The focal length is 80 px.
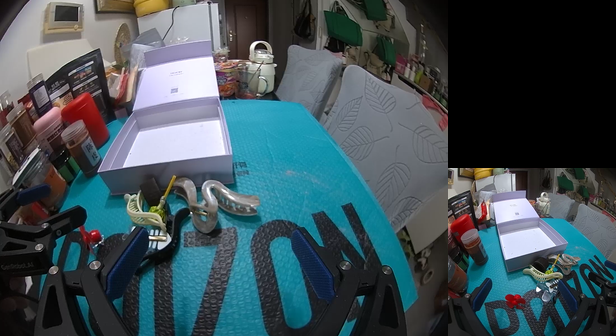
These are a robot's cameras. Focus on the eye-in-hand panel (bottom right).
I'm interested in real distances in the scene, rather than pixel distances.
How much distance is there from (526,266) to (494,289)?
121 millimetres

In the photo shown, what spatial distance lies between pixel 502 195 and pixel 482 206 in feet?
0.450

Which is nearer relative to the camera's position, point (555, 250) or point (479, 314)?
point (479, 314)

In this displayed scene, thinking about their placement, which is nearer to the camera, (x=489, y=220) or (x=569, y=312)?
(x=569, y=312)

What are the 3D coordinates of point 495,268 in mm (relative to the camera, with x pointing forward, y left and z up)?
(232, 117, -54)

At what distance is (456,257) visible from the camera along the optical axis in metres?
0.167

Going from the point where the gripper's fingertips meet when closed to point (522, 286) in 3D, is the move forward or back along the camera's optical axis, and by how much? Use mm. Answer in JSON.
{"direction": "forward", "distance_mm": 75}

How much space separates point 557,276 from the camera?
0.195 metres

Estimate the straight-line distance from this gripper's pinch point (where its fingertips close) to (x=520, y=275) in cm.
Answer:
10.4

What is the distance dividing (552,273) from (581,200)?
8.733ft

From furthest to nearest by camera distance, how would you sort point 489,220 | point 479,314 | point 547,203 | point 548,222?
1. point 547,203
2. point 548,222
3. point 489,220
4. point 479,314

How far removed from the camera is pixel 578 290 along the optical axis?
0.651 ft

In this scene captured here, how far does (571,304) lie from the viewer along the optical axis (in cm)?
6.3

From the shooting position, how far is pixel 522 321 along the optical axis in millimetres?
134

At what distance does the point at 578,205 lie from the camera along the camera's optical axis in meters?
1.640

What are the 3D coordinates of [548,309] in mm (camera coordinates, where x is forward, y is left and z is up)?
(162, -48, -146)

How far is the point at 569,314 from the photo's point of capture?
0.147m

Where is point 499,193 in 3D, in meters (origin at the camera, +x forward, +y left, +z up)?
(0.360, 0.186, 0.364)

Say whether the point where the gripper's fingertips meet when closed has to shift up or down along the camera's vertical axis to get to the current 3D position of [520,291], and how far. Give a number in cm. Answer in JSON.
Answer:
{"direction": "down", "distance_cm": 6.6}

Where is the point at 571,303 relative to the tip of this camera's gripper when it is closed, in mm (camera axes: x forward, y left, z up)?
(-65, -57, -13)

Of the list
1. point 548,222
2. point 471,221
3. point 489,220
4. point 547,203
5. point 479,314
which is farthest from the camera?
point 547,203

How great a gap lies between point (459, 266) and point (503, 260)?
16.5cm

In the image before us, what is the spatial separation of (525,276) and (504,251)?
12.5cm

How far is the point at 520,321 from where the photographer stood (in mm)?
134

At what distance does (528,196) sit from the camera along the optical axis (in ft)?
10.285

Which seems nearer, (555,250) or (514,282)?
(514,282)

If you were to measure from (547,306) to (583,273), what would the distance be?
0.178 metres
